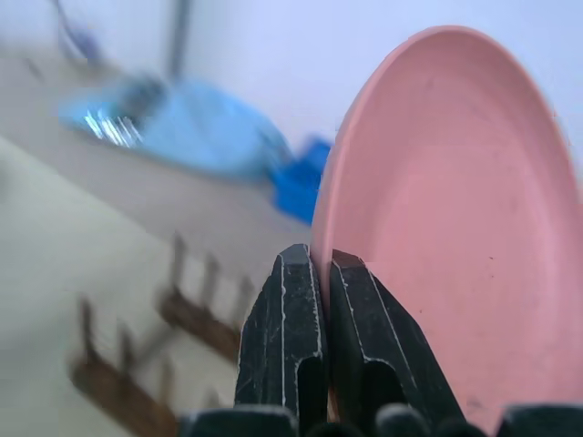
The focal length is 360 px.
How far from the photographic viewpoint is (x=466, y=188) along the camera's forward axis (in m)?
0.16

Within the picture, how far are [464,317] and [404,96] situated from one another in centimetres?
9.1

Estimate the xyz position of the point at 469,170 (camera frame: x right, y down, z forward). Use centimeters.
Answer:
(8.2, -2.2, 16.1)

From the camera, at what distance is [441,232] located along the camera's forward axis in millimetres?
145

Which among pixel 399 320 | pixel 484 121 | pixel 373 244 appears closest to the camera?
pixel 399 320

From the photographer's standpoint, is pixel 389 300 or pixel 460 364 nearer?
pixel 389 300

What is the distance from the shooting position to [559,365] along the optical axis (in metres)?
0.17

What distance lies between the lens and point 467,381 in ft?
0.45

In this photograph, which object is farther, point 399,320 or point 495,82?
point 495,82

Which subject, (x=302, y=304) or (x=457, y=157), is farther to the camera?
(x=457, y=157)

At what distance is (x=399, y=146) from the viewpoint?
0.13 metres

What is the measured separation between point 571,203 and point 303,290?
0.624 feet

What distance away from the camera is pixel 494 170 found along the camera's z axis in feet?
0.56

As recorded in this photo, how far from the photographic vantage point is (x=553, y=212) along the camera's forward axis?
19.2 centimetres

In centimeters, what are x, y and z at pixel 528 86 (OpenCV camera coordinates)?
(11.6, -6.3, 17.1)

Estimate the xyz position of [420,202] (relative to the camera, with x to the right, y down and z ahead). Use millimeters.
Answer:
(52, -6, 140)

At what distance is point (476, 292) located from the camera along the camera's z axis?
154 millimetres

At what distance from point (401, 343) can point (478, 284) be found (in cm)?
11.3

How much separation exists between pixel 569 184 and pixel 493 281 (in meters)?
0.08

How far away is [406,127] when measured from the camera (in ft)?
0.45

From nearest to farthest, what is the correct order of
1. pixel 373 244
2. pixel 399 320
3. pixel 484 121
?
pixel 399 320 < pixel 373 244 < pixel 484 121

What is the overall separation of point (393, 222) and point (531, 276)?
105mm

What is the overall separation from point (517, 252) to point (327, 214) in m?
0.14
